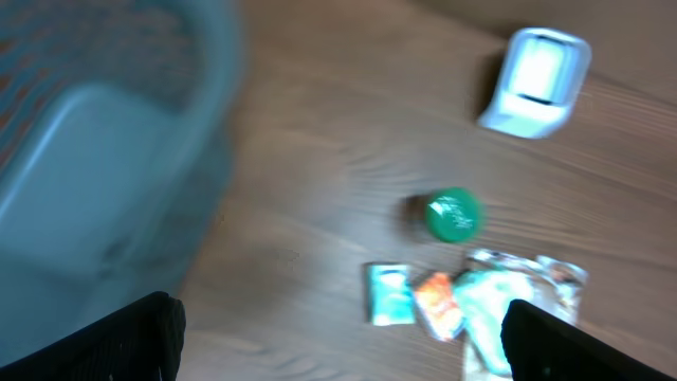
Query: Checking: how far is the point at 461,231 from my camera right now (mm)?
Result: 396 mm, roughly.
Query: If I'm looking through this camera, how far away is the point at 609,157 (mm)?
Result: Maybe 530 mm.
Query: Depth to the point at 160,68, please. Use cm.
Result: 30.9 cm or so.
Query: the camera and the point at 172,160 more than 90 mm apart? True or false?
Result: true
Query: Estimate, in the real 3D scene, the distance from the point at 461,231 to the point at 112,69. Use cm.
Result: It comes to 41.9 cm.
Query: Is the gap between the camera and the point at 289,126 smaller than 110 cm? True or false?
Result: true
